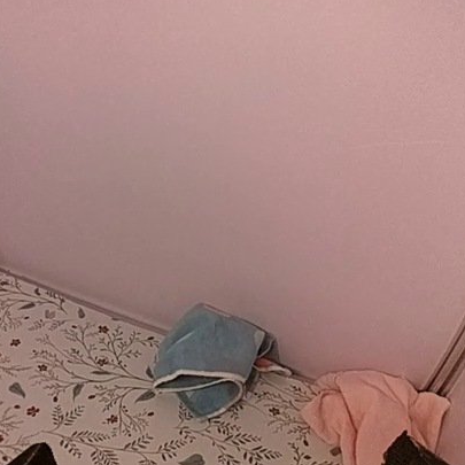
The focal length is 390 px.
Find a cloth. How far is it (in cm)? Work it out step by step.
Location: (210, 350)
Edges: (189, 410), (249, 323)
Span in the image = sqrt((249 - 189)^2 + (410 - 323)^2) = 106 px
Physical span ≈ 15.1 cm
Depth = focal length * physical span / span in the image = 390 * 15.1 / 106 = 55.6 cm
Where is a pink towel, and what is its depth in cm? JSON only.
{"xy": [361, 410], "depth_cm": 47.1}
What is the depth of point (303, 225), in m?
0.504
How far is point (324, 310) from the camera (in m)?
0.548
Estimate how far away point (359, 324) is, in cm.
54.0
